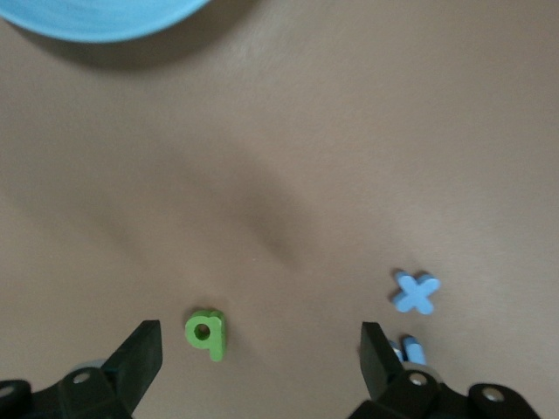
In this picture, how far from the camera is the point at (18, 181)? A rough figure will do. Close to 8 in.
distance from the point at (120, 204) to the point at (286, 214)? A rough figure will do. Around 4 in, point to point.
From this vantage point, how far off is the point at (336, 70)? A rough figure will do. The depth is 7 in.
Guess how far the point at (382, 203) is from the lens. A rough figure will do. 8 in, roughly.
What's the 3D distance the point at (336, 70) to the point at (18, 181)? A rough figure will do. ~8 in
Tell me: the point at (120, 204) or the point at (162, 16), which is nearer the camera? That would be the point at (162, 16).
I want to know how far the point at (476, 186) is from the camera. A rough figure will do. I'd estimate 8 in.
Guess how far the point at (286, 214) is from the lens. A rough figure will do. Around 8 in.
